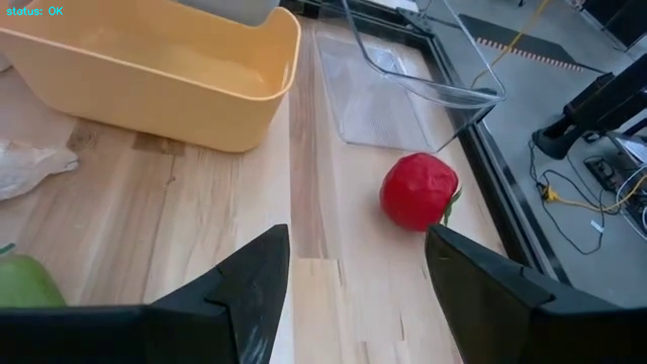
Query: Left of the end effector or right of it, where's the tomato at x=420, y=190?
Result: right
